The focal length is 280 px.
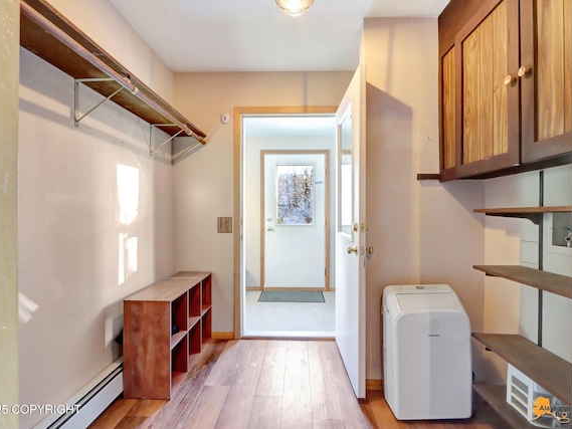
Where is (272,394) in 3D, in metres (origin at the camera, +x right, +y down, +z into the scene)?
(-0.08, 1.14, 1.80)

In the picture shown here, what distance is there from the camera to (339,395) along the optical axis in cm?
177

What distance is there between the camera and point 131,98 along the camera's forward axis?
1.67 meters

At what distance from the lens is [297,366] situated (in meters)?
2.11

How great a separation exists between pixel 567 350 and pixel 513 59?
1280 millimetres

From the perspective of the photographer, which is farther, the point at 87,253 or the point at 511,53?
the point at 87,253

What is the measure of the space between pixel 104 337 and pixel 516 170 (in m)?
2.41

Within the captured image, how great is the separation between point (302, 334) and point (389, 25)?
2.53 metres

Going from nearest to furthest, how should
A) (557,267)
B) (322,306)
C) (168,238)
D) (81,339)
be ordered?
(557,267), (81,339), (168,238), (322,306)

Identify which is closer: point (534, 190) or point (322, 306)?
point (534, 190)

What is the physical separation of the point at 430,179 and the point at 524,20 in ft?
2.95

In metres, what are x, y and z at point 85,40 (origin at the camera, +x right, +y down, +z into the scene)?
(-0.85, -0.74, 1.23)

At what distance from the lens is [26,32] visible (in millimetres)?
1041

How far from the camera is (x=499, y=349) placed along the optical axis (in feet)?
4.43

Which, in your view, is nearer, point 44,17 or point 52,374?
point 44,17

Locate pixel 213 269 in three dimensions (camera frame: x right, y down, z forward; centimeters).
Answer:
(-65, 50, 257)

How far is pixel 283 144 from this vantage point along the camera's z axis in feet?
13.9

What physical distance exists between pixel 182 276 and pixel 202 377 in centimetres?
79

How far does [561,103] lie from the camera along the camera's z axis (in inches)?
38.7

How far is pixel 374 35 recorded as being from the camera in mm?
1857

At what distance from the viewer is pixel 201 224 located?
2.58 meters

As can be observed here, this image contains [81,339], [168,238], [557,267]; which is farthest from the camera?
[168,238]

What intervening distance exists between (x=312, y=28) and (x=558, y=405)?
2.40 meters
